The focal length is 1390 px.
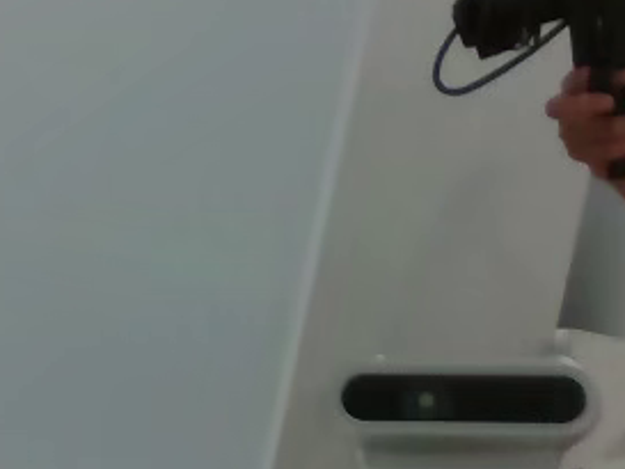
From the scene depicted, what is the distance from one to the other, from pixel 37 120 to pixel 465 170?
3.330ft

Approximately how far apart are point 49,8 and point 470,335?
1.037 m

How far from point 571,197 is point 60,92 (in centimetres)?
105.9

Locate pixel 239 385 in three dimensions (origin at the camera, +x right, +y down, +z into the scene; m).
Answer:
(-0.042, 0.088, 0.804)

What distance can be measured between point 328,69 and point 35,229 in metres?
0.193

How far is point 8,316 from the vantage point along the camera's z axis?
800 mm

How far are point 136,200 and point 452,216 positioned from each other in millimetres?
990

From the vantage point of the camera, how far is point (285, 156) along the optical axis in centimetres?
80.9

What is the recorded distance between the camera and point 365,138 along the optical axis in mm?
1757

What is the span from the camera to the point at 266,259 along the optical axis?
2.647 feet

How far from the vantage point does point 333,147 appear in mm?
814

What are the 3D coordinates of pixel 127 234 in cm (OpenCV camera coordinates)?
(-10.7, 0.0, 80.4)

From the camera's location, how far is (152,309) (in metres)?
0.803

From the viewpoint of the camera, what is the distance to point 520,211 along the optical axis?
1.759 m

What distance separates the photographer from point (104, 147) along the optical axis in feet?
2.643

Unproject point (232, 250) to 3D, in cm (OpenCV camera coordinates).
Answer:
(-4.6, 0.9, 80.6)

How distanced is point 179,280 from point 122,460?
0.365ft

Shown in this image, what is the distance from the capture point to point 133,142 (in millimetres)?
806
